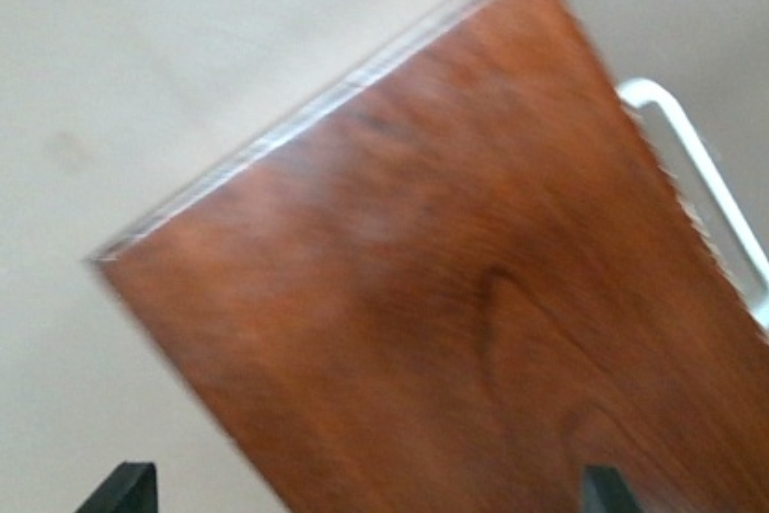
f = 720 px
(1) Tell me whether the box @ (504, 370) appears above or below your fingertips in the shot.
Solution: Above
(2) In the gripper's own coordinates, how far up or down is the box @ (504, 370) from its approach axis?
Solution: 36 mm down
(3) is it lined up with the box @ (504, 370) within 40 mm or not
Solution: No
